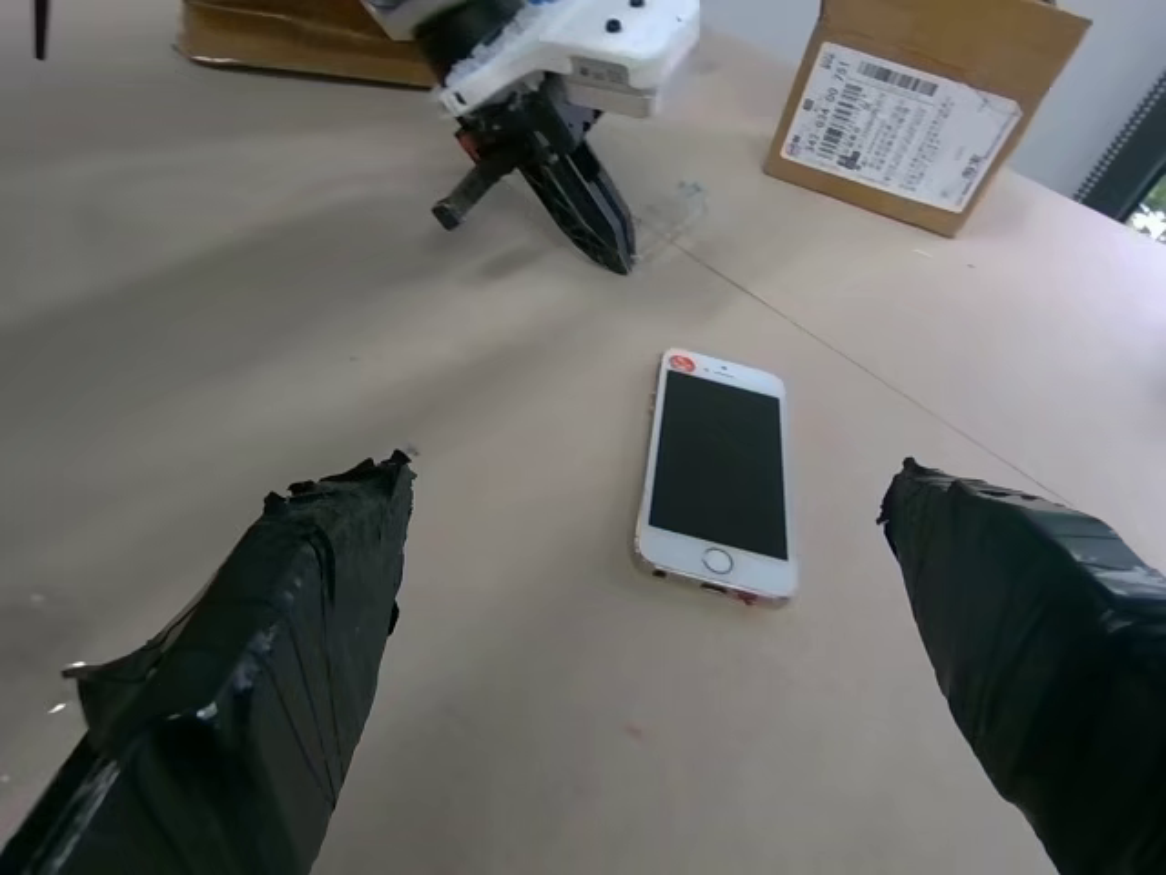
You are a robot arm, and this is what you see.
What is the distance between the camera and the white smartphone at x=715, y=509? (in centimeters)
24.8 centimeters
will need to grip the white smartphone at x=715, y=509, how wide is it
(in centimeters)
5.3 centimeters
